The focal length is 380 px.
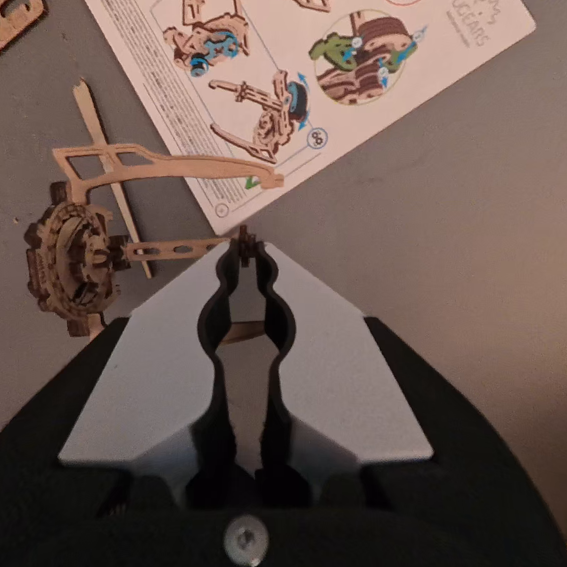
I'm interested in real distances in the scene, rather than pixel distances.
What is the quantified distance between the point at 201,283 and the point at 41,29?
0.604ft

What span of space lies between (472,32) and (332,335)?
129 mm

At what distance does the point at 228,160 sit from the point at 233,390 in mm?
111

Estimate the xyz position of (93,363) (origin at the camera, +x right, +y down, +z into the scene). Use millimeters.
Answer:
(-42, 17, 80)

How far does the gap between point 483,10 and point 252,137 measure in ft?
0.31

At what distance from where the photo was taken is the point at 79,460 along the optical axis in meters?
0.06

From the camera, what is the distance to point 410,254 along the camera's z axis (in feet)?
0.52

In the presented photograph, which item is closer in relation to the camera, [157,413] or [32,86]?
[157,413]

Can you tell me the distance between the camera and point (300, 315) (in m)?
0.10

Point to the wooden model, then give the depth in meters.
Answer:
(72, 265), 0.127 meters

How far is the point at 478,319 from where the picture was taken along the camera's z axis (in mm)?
157

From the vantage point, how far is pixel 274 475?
0.19m

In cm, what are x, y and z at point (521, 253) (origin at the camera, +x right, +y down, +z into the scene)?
(8.8, -1.1, 15.0)

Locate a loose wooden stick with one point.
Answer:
[107, 162]

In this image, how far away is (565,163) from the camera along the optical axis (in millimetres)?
143

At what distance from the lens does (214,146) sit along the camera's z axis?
0.17m

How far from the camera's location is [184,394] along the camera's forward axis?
7.4cm
